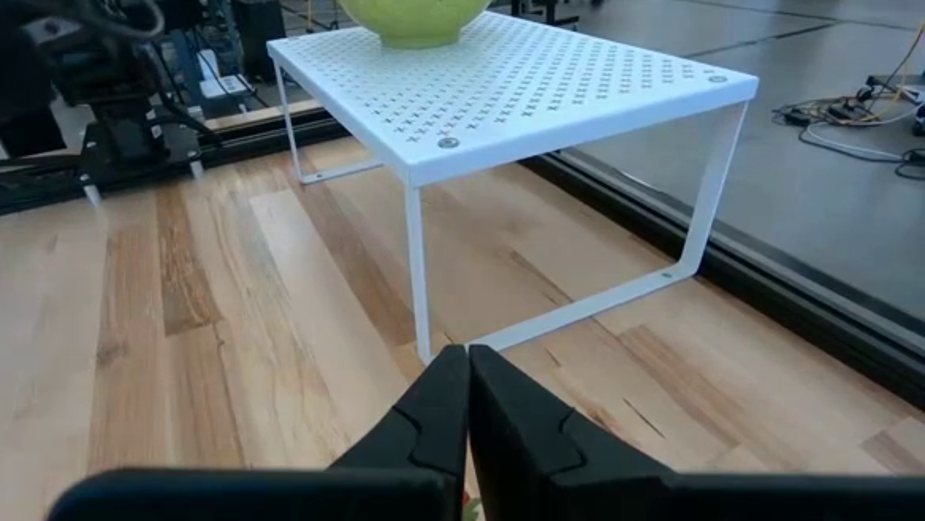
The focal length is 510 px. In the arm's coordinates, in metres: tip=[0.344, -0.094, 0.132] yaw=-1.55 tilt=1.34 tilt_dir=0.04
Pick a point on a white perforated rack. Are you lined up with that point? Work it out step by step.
White perforated rack: pixel (529, 87)
Spot straight below the gripper: below the picture
Error right in the picture ≈ 0.053 m
Error up in the picture ≈ 0.233 m
Picture right, in the arm's axes = (cos(yaw), sin(yaw)) = (cos(-1.55), sin(-1.55)) = (0.021, -1.000)
Picture up, in the arm's axes = (-sin(yaw), cos(yaw)) = (1.000, 0.021)
Move = error right × picture right + error up × picture up = 0.053 × (0.021, -1.000) + 0.233 × (1.000, 0.021) = (0.234, -0.048) m
Target = tip + move = (0.344, -0.094) + (0.234, -0.048) = (0.578, -0.142) m
Distance to move = √(0.234² + (-0.048)²) = 0.239 m
Lined up (within 0.02 m)? 0.239 ≥ 0.02, so no
